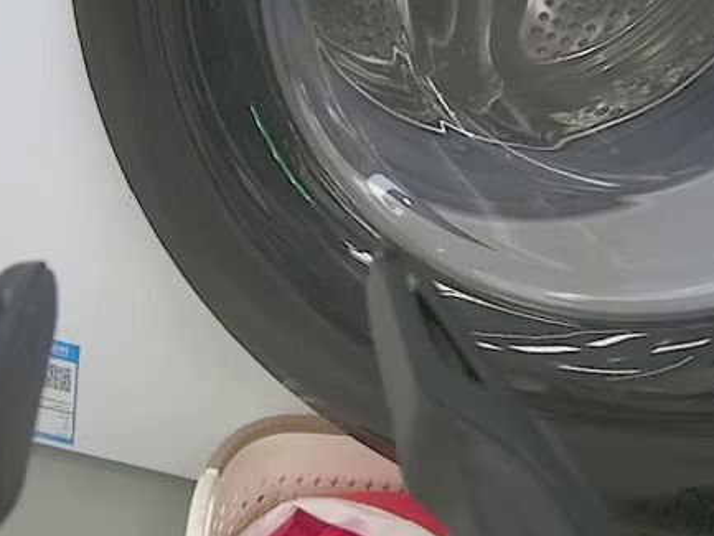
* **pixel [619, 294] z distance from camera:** 0.44 meters
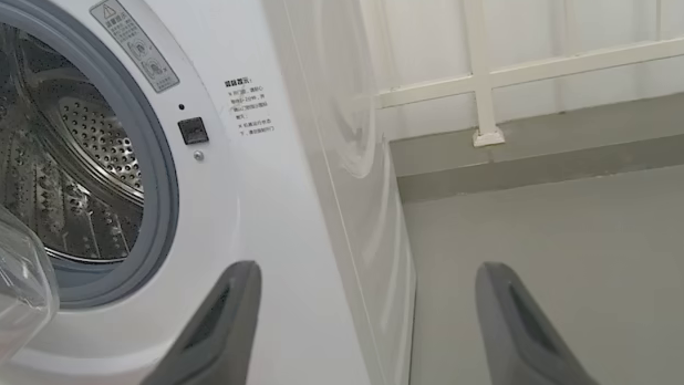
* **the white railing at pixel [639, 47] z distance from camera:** 1.15 meters
